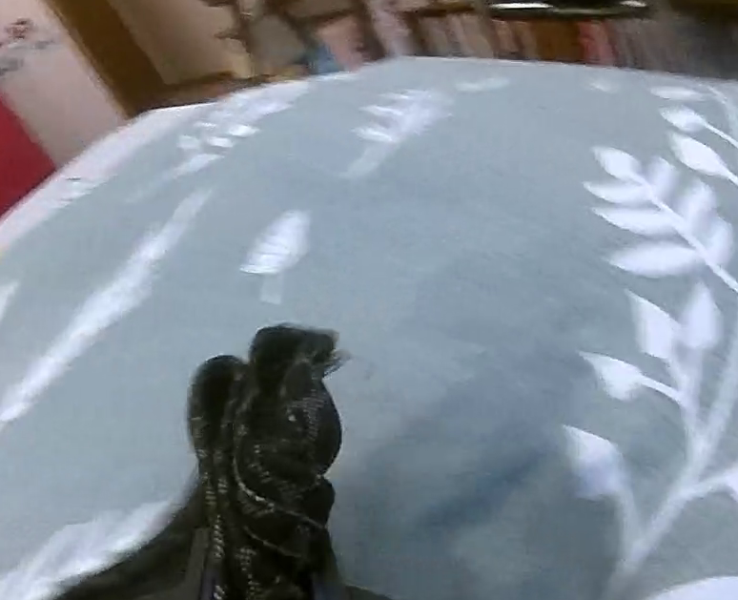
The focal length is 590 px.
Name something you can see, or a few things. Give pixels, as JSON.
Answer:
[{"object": "pants", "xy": [272, 435]}]

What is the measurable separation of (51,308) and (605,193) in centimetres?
50.5

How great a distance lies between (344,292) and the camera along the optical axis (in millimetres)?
318

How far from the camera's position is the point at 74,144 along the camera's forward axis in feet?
11.390

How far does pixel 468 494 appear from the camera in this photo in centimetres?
18.1

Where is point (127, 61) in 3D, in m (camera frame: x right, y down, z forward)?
(-2.215, -2.427, 5.084)

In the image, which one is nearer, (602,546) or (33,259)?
(602,546)

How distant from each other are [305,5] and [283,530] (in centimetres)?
359.2

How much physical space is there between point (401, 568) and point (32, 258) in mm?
644

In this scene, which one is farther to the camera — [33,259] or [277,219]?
[33,259]

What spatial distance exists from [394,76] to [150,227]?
0.310 m

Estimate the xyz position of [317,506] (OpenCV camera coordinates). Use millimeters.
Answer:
(-9, 37, 102)

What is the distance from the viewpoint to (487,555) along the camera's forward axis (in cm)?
16.0

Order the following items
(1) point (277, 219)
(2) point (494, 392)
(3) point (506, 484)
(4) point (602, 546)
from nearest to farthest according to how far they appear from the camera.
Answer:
1. (4) point (602, 546)
2. (3) point (506, 484)
3. (2) point (494, 392)
4. (1) point (277, 219)

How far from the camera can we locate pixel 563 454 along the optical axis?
0.175 meters

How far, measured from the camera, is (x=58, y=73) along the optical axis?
11.071 ft

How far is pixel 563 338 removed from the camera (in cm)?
21.3

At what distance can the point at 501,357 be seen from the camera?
22.1 cm
